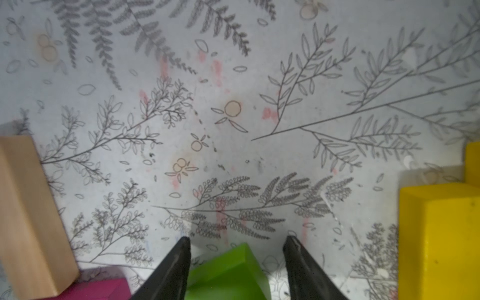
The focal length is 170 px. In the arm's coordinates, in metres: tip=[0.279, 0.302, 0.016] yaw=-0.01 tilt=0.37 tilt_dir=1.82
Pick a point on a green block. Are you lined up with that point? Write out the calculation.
Green block: at (229, 272)
Going straight down, the gripper lands at: (238, 245)
Offset right in the image ≈ -0.004 m
Offset up in the image ≈ -0.007 m
Image right, in the arm's axes = (cos(yaw), sin(yaw)) = (cos(-0.01), sin(-0.01)) = (1.000, -0.010)
Image up, in the arm's axes = (-sin(yaw), cos(yaw)) = (0.010, 1.000)
Move = offset right * image right + offset up * image up = -0.004 * (1.000, -0.010) + (-0.007) * (0.010, 1.000) = (-0.004, -0.007) m
Goal = tip + move = (0.279, 0.302) + (-0.004, -0.007) = (0.275, 0.295) m
Distance to move = sqrt((-0.004)^2 + (-0.007)^2) = 0.008 m
Lined up (within 0.02 m)? 0.008 < 0.02, so yes
